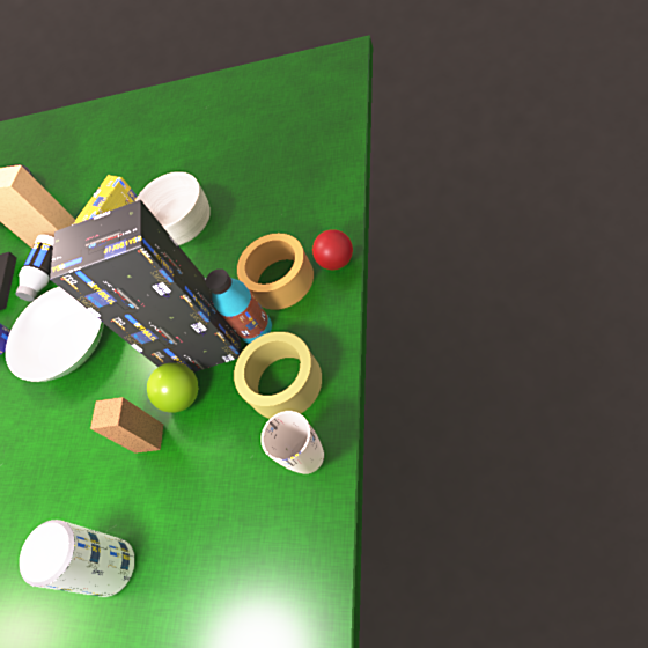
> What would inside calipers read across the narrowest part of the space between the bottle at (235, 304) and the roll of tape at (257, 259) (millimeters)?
10 mm
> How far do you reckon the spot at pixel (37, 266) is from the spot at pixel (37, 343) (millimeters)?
138 mm
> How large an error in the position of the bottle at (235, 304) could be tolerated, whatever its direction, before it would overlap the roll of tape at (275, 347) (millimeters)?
27 mm
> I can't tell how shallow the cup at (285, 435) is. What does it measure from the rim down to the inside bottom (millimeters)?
77 mm
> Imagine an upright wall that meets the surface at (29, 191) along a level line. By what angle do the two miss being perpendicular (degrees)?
90°
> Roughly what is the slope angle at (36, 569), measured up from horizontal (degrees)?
0°
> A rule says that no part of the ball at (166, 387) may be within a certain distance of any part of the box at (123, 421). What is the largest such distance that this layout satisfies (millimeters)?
12 mm
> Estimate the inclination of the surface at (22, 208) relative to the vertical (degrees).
0°
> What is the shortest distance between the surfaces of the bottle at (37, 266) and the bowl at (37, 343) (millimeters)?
43 mm
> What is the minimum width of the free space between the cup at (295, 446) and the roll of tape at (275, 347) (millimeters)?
29 mm
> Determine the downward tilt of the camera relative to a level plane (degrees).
56°
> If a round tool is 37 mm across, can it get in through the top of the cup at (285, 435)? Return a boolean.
true
